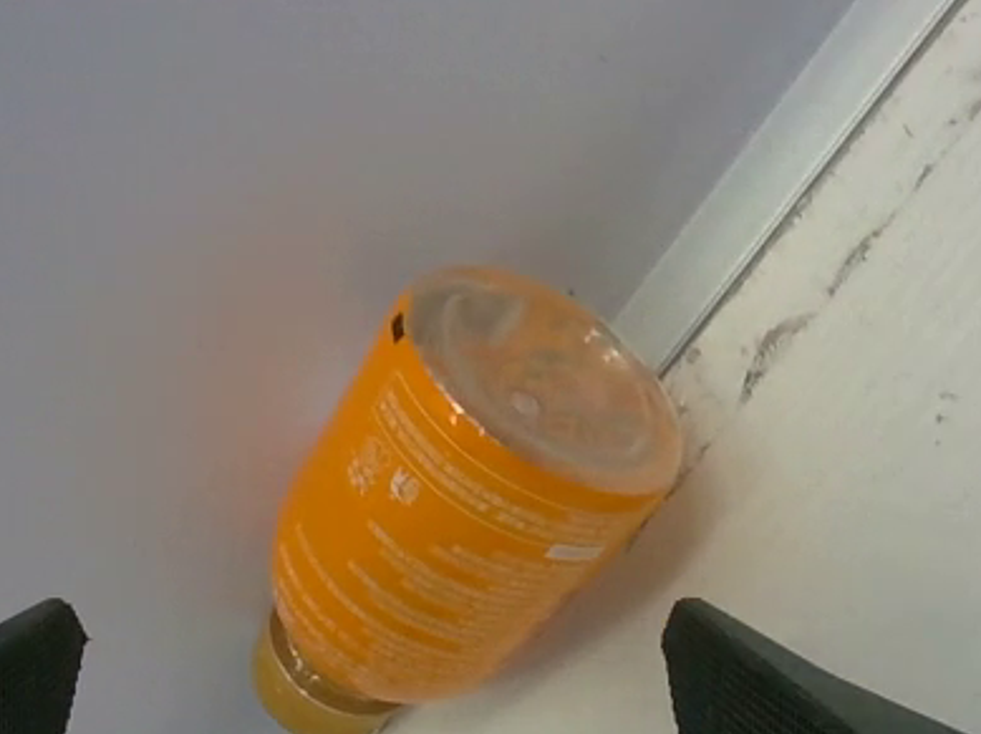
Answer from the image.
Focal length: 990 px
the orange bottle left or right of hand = right
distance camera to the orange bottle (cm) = 16.8
